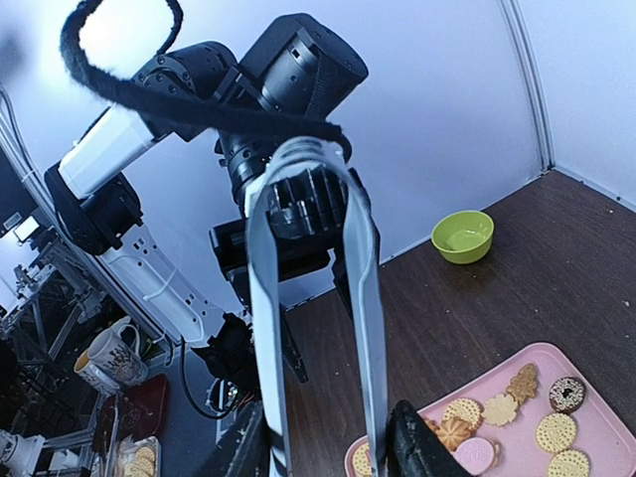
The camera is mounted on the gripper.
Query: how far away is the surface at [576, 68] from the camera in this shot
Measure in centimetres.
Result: approx. 44.3 centimetres
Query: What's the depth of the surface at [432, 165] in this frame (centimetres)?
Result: approx. 64.8 centimetres
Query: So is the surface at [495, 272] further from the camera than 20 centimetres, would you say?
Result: yes
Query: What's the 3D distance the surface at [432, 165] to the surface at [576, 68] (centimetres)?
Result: approx. 36.0 centimetres
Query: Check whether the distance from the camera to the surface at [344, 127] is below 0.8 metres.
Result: yes
